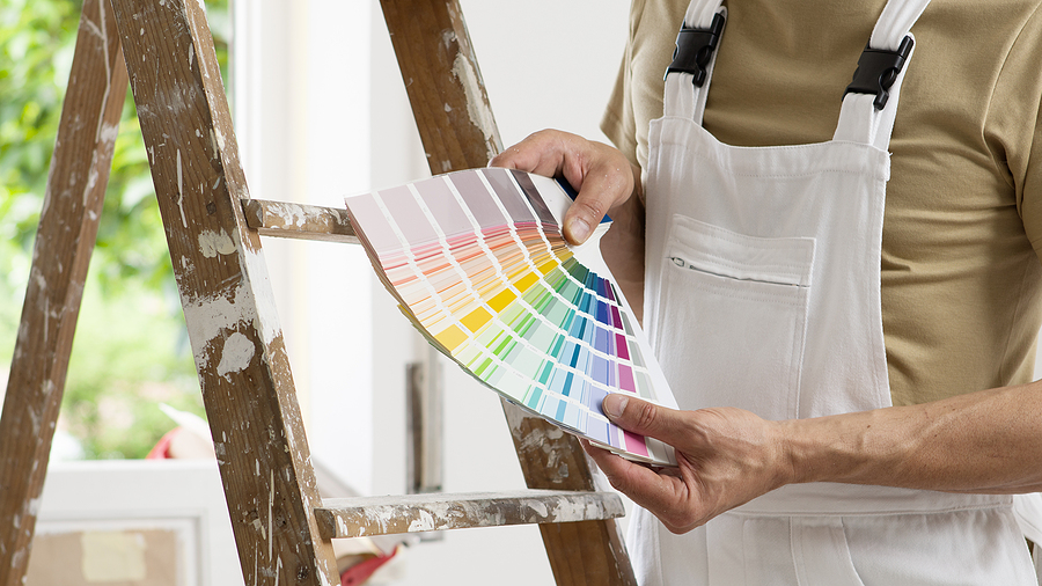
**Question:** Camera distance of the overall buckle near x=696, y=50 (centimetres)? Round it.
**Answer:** Roughly 93 cm.

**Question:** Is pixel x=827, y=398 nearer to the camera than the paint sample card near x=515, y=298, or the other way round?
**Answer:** The closer one is the paint sample card near x=515, y=298.

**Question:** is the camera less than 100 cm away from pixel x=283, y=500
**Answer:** yes

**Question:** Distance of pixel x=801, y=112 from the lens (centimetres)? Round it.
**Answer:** 89 cm, roughly.

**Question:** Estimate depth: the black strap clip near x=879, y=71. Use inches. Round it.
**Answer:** I'd say 32 in.

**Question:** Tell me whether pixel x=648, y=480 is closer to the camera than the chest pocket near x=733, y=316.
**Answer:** yes

